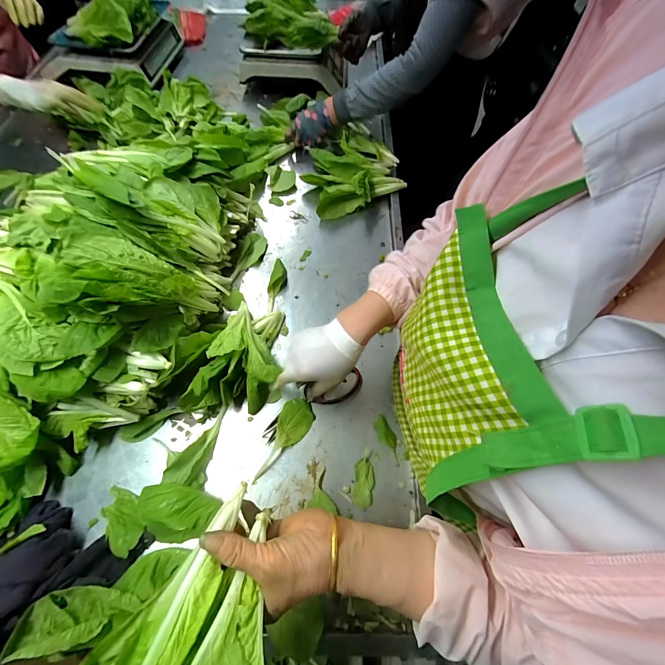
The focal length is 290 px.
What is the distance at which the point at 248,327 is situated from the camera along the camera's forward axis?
1.695 feet

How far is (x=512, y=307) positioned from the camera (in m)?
0.227

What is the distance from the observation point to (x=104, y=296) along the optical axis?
376mm

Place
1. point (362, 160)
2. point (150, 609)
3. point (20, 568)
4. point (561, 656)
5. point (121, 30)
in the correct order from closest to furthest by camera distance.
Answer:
point (561, 656)
point (150, 609)
point (20, 568)
point (362, 160)
point (121, 30)

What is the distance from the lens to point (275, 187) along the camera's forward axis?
0.717 metres

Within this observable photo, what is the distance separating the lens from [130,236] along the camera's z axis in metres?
0.452

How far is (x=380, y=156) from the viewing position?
2.408ft

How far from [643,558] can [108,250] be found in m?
0.564

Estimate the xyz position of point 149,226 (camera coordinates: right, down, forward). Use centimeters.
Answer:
(-30.6, -17.8, 49.2)

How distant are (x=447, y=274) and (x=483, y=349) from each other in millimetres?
75

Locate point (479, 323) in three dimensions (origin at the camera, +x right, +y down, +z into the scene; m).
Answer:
(0.113, -0.007, 0.227)

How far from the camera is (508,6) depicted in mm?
577

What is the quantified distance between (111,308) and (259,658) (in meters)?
0.401

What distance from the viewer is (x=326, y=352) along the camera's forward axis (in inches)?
14.88

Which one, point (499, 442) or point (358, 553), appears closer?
point (499, 442)

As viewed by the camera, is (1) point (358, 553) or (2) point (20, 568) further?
(2) point (20, 568)

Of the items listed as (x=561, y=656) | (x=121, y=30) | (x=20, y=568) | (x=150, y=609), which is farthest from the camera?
(x=121, y=30)

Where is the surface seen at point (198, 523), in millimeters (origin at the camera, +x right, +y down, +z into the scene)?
(-179, 255, 392)

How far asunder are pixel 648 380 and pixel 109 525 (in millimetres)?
589

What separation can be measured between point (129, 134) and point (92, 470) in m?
0.799

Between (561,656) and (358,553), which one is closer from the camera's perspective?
(561,656)

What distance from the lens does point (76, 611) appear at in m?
0.348
